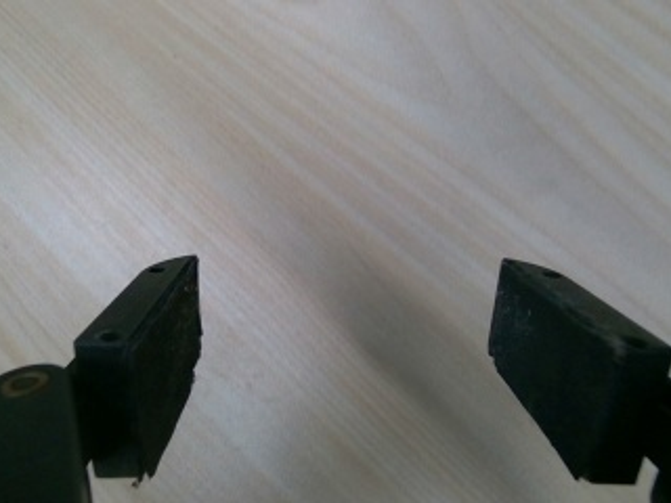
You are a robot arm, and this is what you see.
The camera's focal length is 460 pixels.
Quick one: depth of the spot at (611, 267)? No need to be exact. 15 cm.
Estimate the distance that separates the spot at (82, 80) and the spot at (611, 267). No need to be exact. 19 cm.
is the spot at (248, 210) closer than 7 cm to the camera No.
